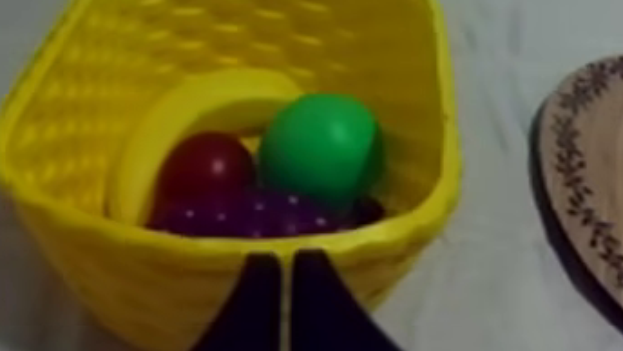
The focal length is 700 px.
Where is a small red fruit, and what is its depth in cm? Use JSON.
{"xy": [203, 172], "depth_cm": 32.9}
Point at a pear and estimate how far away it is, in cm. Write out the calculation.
Location: (319, 149)
Edges: (268, 128), (382, 165)
Size in the image = sqrt((382 - 268)**2 + (165 - 128)**2) = 120 px
Real size ~ 5.9 cm
Depth = focal length * real size / size in the image = 700 * 5.9 / 120 = 34.4 cm
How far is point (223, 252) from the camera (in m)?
0.211
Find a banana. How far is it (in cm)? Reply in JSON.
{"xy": [185, 118], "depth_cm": 38.0}
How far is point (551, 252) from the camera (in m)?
0.346
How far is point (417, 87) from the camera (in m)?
0.333
